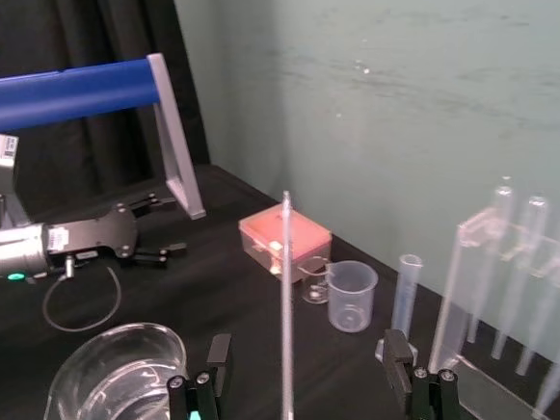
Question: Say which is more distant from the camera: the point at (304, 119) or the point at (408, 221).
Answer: the point at (304, 119)

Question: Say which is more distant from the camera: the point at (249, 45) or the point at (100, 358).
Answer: the point at (249, 45)

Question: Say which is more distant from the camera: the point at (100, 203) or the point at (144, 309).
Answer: the point at (100, 203)

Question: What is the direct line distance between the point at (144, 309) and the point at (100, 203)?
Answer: about 36.7 cm

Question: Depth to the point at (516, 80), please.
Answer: about 56.0 cm

